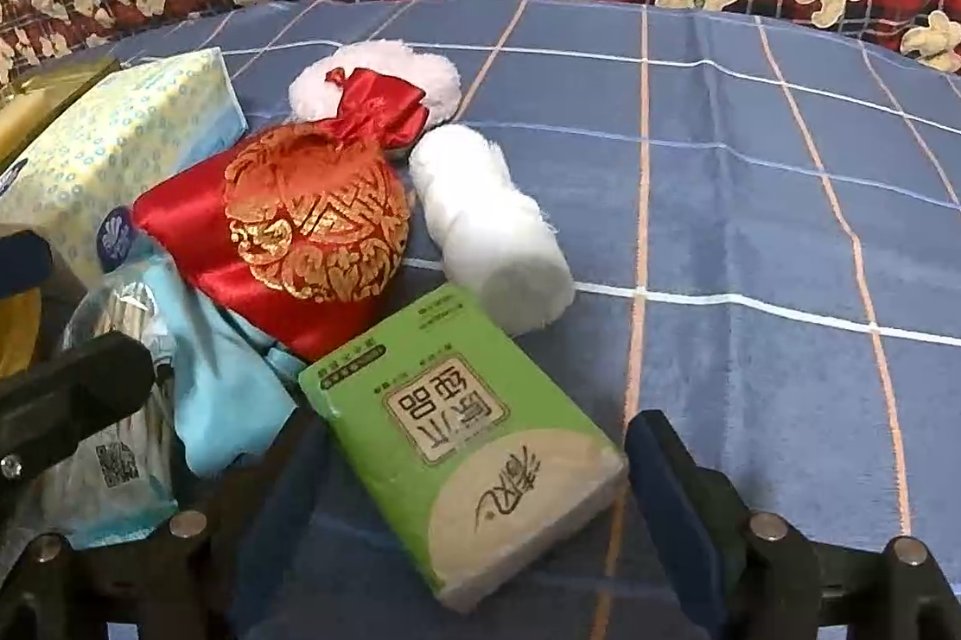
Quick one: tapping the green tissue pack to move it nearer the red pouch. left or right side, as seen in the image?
Right
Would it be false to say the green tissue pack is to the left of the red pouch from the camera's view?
Yes
